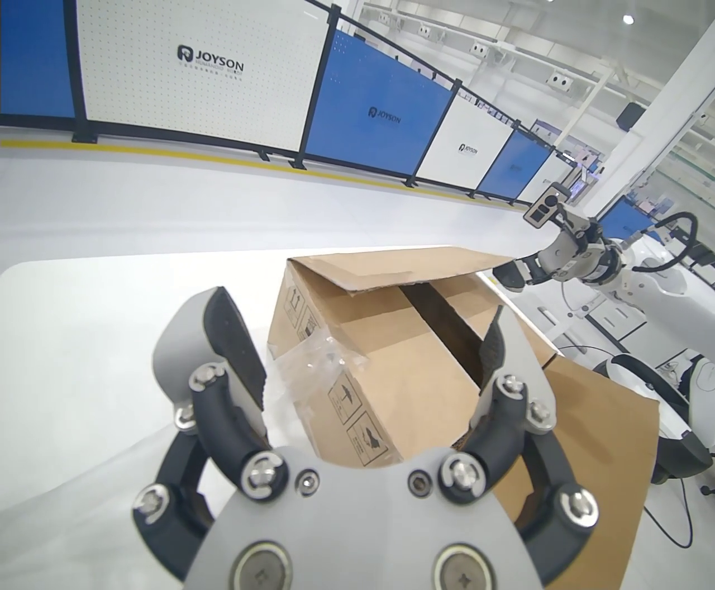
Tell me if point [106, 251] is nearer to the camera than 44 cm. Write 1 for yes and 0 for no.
0
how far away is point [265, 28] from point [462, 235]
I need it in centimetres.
237.8 cm
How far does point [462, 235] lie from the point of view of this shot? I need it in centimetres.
285.0 cm
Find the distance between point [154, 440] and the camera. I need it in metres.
0.261 m
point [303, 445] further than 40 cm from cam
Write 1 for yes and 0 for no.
0
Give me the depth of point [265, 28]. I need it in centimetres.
163.2 cm
